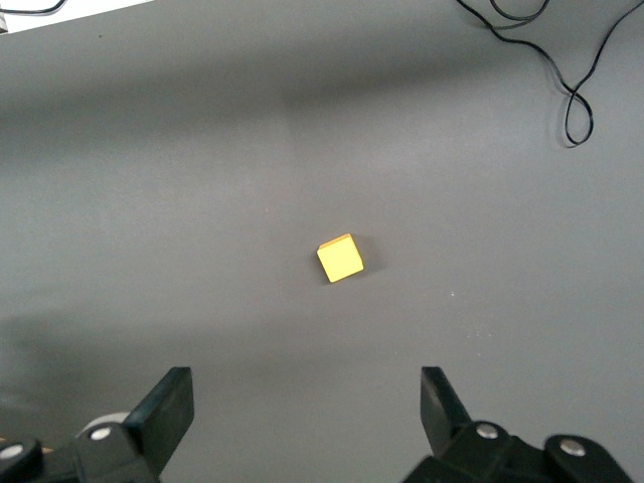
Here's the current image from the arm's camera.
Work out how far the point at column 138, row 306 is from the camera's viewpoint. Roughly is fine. I'd say 63 centimeters.
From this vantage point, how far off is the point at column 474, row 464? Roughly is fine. Depth: 9 centimeters.
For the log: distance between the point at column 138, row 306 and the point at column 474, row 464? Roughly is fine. Straight line: 63 centimeters.
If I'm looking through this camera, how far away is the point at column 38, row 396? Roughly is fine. Around 66 centimeters.
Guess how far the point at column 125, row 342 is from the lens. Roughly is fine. 63 centimeters, roughly.
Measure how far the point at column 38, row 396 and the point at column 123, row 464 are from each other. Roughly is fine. Around 75 centimeters.
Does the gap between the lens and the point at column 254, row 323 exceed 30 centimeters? yes
